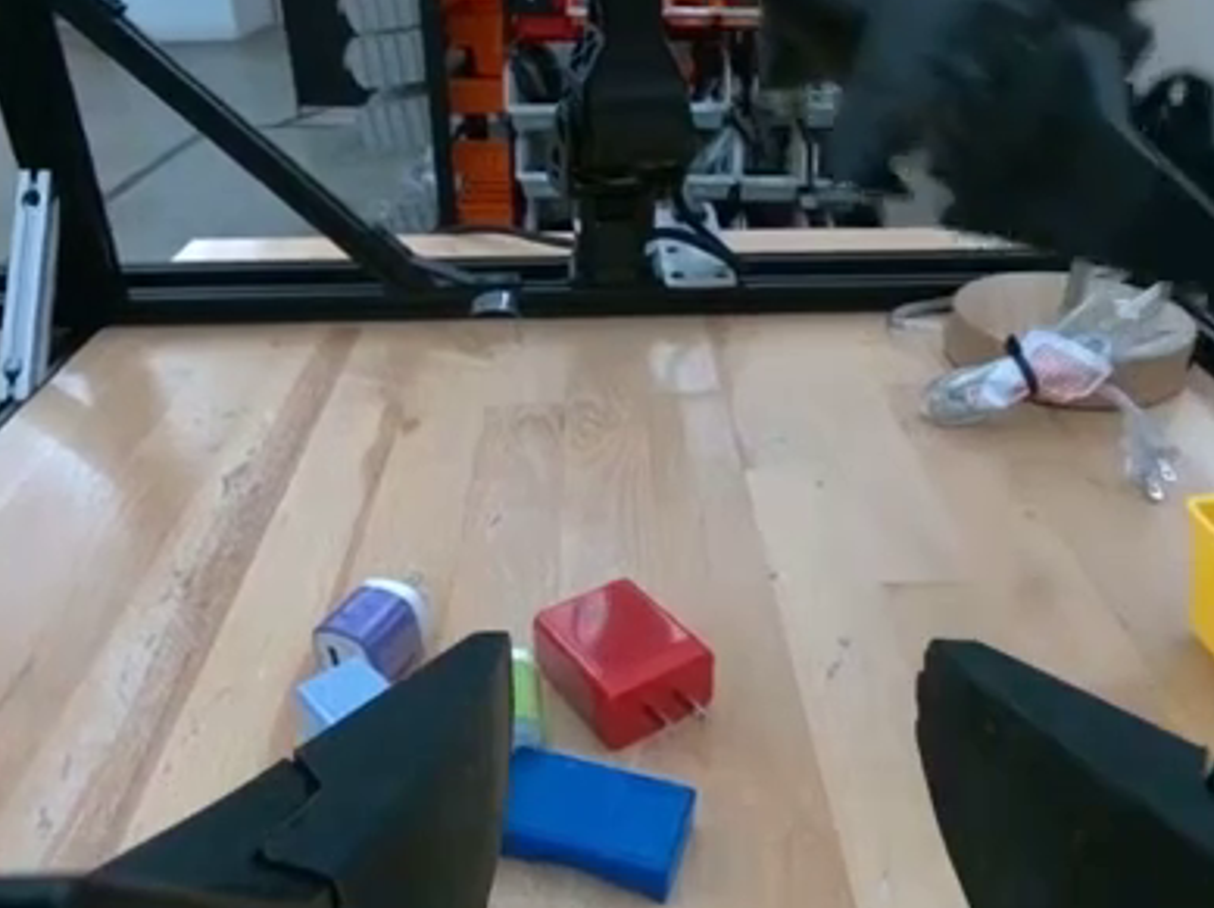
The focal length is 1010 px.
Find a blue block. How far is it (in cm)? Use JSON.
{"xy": [597, 819], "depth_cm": 31.8}
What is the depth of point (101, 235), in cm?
66.6
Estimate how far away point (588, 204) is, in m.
0.677
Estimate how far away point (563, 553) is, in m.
0.465
